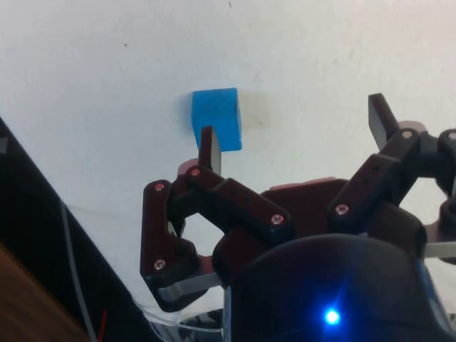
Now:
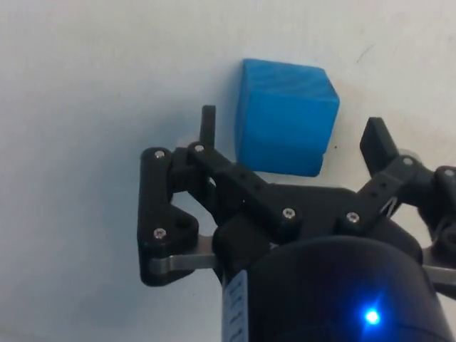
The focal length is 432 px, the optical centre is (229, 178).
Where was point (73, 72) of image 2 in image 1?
[110, 114]
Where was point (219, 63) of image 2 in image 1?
[181, 95]
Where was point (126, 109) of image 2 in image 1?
[141, 125]
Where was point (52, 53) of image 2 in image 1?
[97, 107]
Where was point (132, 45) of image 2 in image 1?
[135, 96]
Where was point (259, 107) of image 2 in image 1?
[198, 125]
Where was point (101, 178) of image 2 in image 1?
[139, 159]
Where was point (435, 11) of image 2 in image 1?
[287, 48]
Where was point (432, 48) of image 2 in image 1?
[293, 65]
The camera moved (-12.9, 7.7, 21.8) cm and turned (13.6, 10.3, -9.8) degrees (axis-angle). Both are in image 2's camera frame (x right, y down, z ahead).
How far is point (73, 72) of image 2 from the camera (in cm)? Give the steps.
Match in image 1: (110, 114)
Lens distortion: small
Without the rotation = (110, 114) rotated by (-13.6, -10.3, 9.8) degrees = (28, 189)
Disparity in y = 189 - 72 = 117 px
Pixels from centre = 189 - 178 = 11 px
Depth = (focal length · move down - pixels from centre · move ahead) / disparity = (432 · 7.7 - 11 · 21.8) / 117 = (3326.4 - 239.8) / 117 = 3086.6 / 117 = 26.4 cm
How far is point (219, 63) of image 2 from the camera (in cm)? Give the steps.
Match in image 1: (181, 95)
Lens distortion: small
Without the rotation = (181, 95) rotated by (-13.6, -10.3, 9.8) degrees = (108, 183)
Disparity in y = 183 - 63 = 120 px
Pixels from centre = 183 - 178 = 5 px
Depth = (focal length · move down - pixels from centre · move ahead) / disparity = (432 · 7.7 - 5 · 21.8) / 120 = (3326.4 - 109) / 120 = 3217.4 / 120 = 26.8 cm
